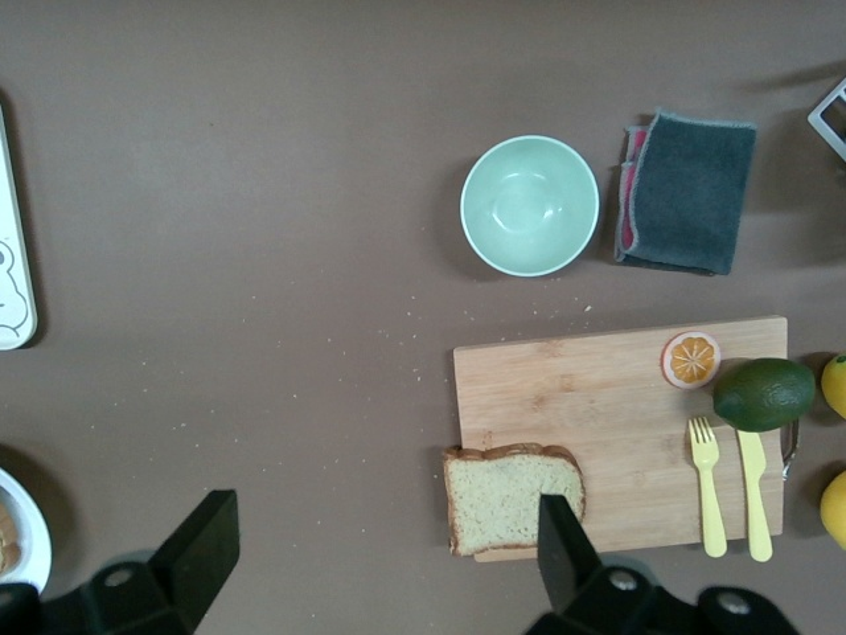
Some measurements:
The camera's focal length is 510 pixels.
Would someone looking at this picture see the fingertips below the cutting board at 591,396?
Yes
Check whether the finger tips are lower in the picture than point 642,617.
No
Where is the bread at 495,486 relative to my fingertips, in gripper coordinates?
Right 3.3 in; down 5.8 in; forward 13.2 in
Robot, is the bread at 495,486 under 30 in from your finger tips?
Yes
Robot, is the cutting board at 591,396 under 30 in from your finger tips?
Yes
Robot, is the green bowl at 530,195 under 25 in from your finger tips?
Yes
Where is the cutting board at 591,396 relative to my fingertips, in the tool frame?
Right 7.1 in; down 2.3 in; forward 13.6 in
